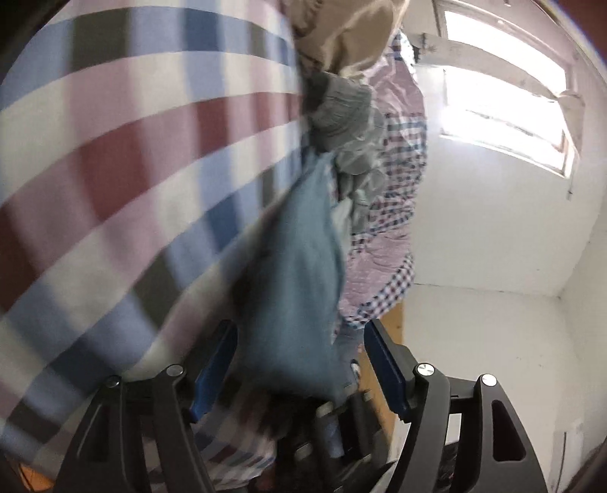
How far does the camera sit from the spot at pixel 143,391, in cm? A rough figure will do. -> 6cm.
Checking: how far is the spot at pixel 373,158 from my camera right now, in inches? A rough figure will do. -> 19in.
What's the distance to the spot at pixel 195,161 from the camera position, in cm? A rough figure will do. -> 8cm.
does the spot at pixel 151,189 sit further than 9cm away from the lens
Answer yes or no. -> No.
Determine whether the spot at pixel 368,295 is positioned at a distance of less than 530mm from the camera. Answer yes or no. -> No.
